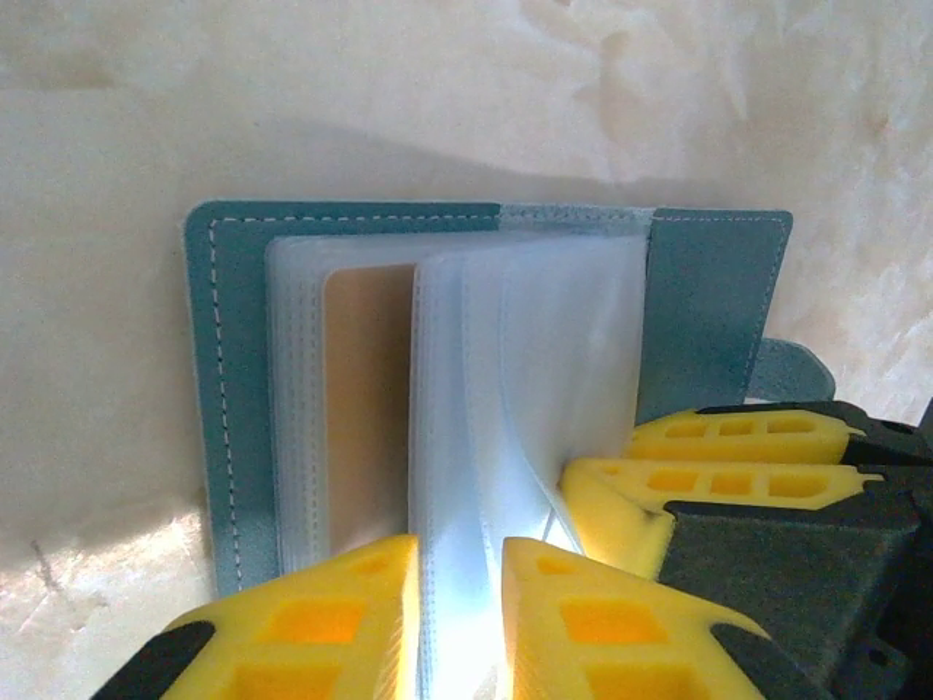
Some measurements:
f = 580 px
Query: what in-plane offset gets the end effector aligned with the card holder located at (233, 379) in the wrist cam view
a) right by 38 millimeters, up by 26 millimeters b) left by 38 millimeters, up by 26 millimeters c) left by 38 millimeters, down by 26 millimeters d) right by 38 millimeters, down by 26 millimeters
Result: b
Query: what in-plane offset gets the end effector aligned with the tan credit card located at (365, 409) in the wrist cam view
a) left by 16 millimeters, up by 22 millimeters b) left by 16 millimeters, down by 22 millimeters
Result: a
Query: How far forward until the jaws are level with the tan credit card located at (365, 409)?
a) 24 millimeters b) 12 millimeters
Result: b
